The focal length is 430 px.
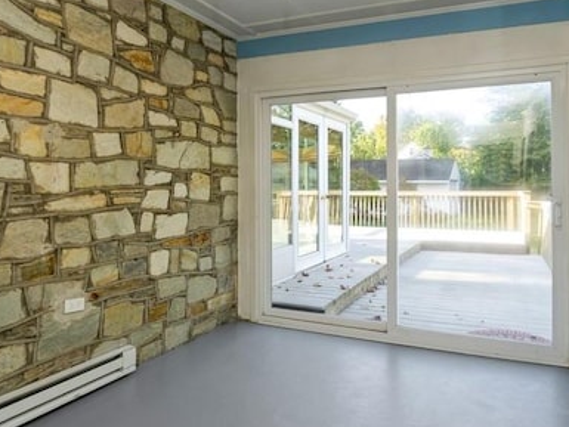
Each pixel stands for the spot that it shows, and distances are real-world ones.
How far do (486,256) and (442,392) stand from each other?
1.24m

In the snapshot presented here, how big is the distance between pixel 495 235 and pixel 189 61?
9.33 ft

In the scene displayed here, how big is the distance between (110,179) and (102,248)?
0.46 m

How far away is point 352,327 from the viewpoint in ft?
12.4

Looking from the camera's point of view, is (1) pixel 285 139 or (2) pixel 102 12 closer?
(2) pixel 102 12

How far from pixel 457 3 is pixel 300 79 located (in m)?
1.42

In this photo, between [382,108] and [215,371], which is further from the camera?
[382,108]

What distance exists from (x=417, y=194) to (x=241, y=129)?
176 cm

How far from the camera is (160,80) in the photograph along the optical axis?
3312 millimetres

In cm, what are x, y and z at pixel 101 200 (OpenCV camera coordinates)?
(-117, -9, 292)

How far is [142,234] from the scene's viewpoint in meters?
3.23

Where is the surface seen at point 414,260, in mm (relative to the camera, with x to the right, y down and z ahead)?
(1094, 390, 3560)

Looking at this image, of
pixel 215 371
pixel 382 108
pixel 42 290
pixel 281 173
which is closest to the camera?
pixel 42 290

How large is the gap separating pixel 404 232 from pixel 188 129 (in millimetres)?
1968

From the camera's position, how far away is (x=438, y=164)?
3.40m

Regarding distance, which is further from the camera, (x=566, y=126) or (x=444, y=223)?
(x=444, y=223)

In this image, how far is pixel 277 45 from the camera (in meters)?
3.92

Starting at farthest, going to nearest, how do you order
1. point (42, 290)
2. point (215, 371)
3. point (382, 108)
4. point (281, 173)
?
point (281, 173), point (382, 108), point (215, 371), point (42, 290)

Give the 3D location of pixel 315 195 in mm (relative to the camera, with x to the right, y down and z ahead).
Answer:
(419, -238, 5586)

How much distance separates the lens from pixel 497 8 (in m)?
3.04

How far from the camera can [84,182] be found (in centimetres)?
281

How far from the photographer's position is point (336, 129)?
5416mm

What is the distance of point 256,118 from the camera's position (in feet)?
13.3
